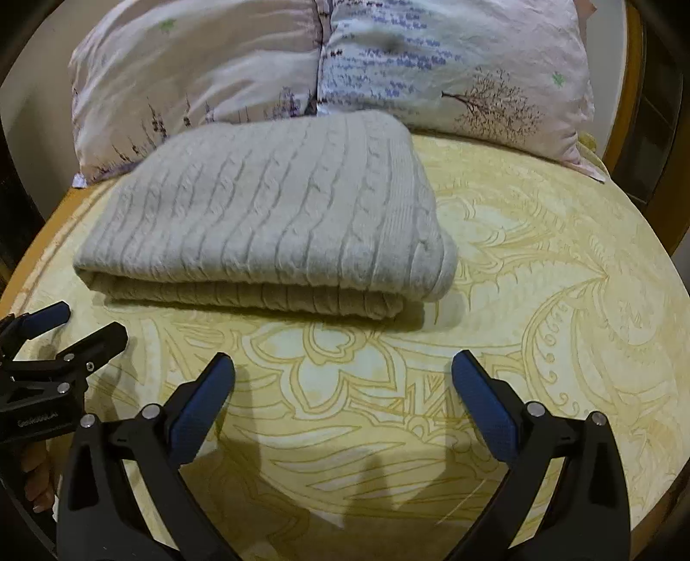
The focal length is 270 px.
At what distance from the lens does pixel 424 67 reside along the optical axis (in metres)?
0.216

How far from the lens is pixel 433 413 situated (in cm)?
10.1

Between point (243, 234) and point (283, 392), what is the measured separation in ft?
0.242

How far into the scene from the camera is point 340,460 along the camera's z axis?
90 millimetres

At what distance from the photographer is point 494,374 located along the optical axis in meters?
0.108

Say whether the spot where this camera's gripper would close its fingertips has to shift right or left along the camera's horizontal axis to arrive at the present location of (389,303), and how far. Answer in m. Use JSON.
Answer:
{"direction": "right", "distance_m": 0.019}

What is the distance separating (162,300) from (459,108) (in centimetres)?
34.8

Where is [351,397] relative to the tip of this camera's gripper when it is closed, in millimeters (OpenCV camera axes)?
(2, 14, -21)

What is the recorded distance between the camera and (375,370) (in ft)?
0.378

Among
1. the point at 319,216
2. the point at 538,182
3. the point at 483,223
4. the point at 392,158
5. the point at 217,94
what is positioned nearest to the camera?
the point at 319,216

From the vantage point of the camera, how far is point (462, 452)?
0.088 m

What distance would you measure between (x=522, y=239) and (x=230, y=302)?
0.204 metres

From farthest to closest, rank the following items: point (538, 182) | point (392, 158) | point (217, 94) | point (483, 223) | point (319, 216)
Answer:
point (217, 94)
point (538, 182)
point (483, 223)
point (392, 158)
point (319, 216)

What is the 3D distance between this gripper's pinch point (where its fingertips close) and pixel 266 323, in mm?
44

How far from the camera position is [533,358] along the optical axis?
111 millimetres

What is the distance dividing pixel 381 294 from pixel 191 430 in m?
0.094

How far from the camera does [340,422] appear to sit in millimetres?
101

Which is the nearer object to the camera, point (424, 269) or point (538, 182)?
point (424, 269)

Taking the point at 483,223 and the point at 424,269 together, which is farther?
the point at 483,223

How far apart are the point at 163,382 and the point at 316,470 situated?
90 millimetres

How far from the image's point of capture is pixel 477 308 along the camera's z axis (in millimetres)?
133

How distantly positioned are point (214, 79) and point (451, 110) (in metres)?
0.304

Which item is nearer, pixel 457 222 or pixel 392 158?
pixel 392 158

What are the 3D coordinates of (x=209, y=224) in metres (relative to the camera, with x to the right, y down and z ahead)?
(-0.068, -0.029, 0.120)

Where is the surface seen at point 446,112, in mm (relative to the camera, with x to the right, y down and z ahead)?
(121, -200, 251)

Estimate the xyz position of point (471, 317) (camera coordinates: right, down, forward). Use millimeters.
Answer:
(68, 19, 129)

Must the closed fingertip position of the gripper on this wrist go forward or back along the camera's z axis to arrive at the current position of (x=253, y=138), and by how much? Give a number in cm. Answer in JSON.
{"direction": "forward", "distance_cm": 3.5}
